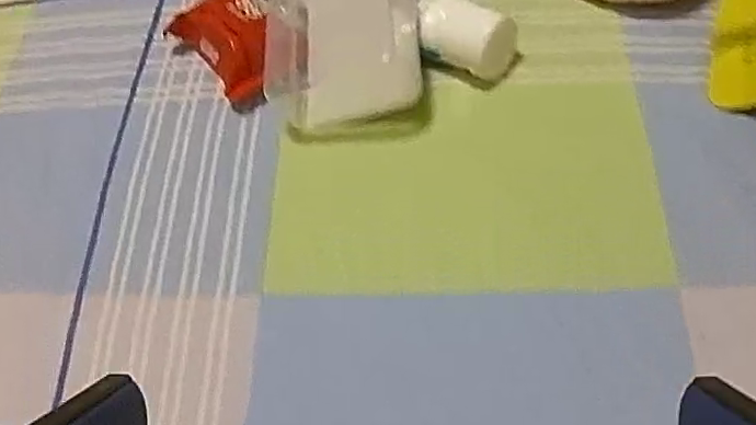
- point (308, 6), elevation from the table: 1 inch
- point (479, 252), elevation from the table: 0 inches
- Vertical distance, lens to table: 10 inches
